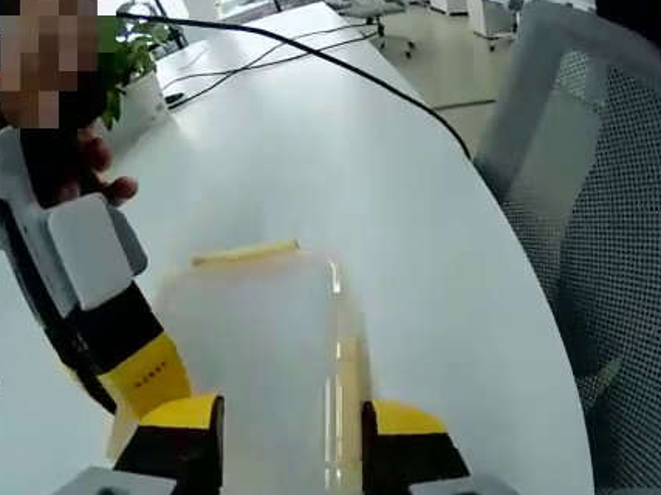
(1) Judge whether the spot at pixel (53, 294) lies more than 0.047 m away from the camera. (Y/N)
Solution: Y
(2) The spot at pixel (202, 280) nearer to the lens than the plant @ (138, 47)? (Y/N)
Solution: Y
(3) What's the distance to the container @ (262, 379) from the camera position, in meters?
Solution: around 0.201 m
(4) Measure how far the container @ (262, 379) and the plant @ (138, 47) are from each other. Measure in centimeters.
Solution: around 67.9 cm
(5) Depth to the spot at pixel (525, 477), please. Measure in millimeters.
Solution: around 125 mm
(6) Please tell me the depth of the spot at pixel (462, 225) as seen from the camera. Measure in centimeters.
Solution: around 25.1 cm
